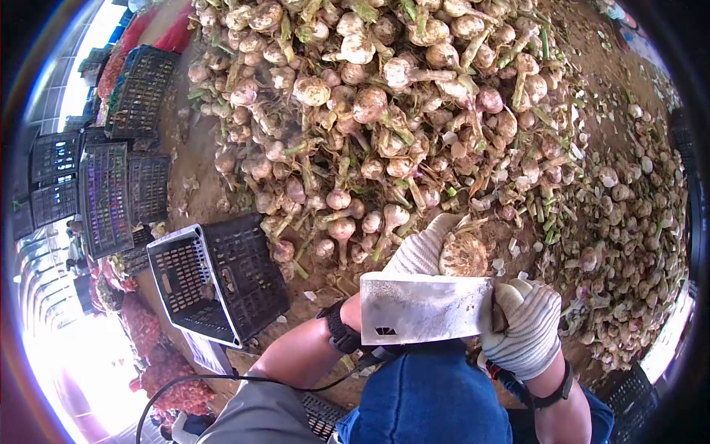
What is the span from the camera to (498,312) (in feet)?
0.564

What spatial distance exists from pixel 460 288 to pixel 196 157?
0.915m

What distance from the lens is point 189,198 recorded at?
0.688 meters

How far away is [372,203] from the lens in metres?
0.513

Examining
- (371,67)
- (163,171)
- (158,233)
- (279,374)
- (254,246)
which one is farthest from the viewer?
(158,233)

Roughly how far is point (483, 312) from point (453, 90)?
31.0 cm

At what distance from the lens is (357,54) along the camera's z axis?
248 mm

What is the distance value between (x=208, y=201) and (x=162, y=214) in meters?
0.345

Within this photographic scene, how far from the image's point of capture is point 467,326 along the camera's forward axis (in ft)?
0.544

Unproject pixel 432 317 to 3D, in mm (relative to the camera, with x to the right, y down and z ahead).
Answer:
(58, 67, 160)

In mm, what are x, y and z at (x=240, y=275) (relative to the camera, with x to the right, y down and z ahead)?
(-273, 105, 474)

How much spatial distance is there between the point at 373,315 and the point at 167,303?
77.0cm

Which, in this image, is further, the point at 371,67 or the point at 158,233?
the point at 158,233

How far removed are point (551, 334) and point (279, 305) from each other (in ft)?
1.997

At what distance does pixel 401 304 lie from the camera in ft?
0.512

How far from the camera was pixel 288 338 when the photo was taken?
0.259 m

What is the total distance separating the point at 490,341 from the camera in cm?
17.7

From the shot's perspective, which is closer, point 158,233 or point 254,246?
point 254,246

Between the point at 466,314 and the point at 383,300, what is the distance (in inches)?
3.15

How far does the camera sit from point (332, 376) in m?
0.638

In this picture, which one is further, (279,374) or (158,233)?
(158,233)

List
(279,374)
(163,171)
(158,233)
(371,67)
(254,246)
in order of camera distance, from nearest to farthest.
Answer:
(279,374) → (371,67) → (254,246) → (163,171) → (158,233)

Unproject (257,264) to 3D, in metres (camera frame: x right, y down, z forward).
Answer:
(-0.260, 0.089, 0.546)
